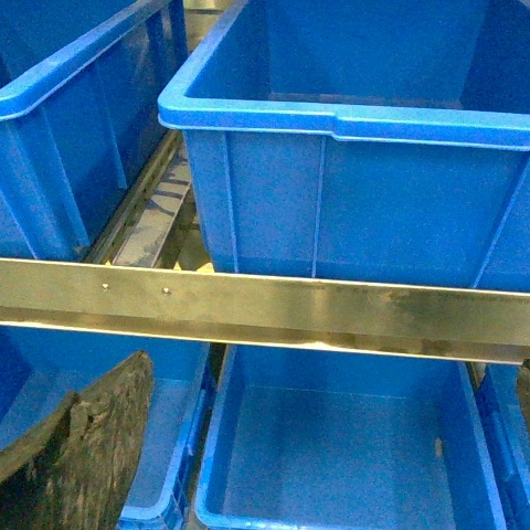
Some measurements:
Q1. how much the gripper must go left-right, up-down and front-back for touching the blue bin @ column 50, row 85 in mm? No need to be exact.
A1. 185 millimetres to the left, then 27 millimetres up, then 271 millimetres forward.

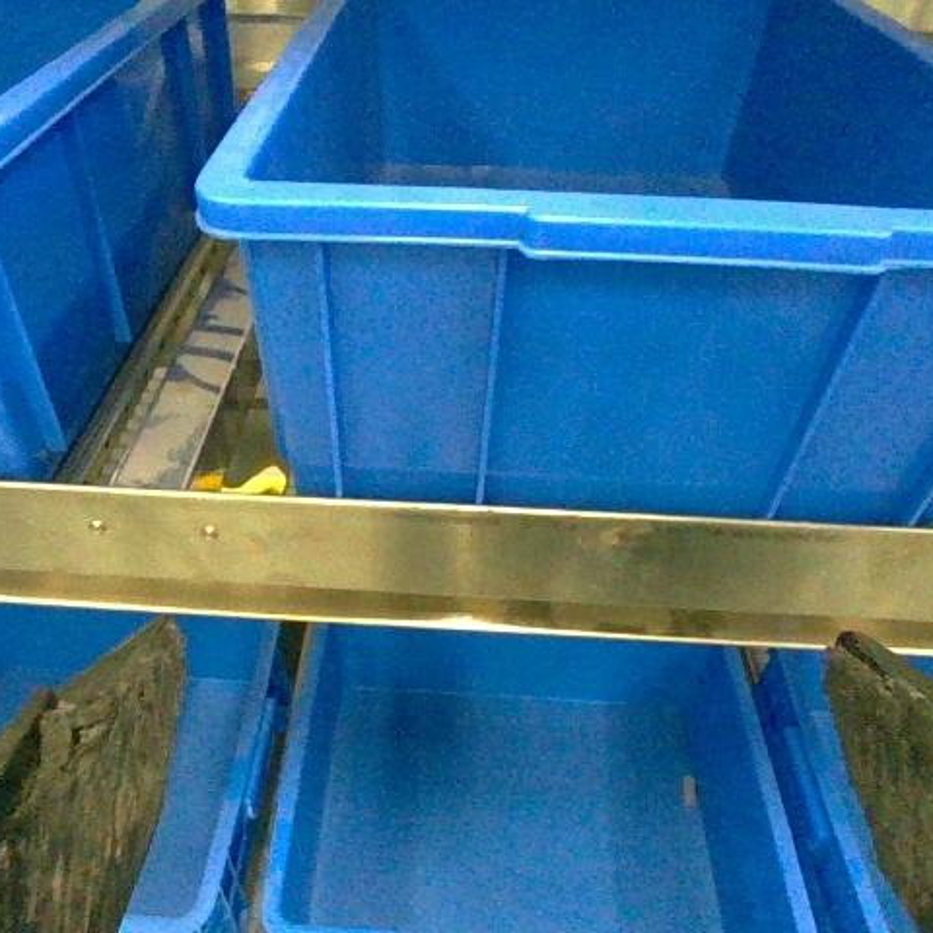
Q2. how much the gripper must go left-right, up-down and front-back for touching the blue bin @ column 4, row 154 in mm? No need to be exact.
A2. 184 millimetres to the left, then 26 millimetres up, then 268 millimetres forward.

